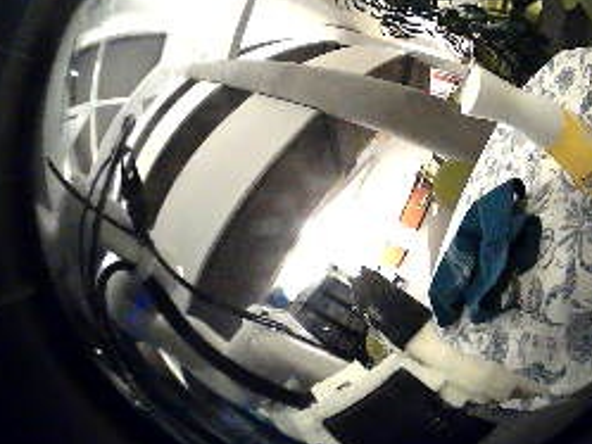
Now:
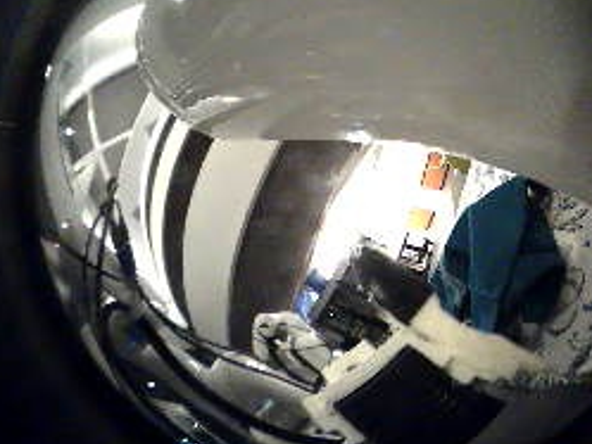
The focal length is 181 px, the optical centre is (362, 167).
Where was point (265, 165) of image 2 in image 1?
[261, 169]
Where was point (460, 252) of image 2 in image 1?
[470, 232]
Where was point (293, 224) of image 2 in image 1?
[271, 235]
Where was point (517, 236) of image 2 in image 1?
[510, 208]
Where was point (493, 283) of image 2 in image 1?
[501, 231]
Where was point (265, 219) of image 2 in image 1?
[247, 223]
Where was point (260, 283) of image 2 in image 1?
[225, 288]
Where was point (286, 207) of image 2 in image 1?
[269, 216]
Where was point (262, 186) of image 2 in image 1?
[253, 189]
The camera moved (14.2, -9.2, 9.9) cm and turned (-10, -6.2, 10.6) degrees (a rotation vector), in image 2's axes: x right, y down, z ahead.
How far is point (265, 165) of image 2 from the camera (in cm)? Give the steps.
Same point in image 1: (261, 169)
Lens distortion: too large to triangulate
Estimated depth ~ 178.9 cm
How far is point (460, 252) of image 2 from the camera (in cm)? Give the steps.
Same point in image 1: (470, 232)
Lens distortion: too large to triangulate
Estimated depth ~ 23.2 cm
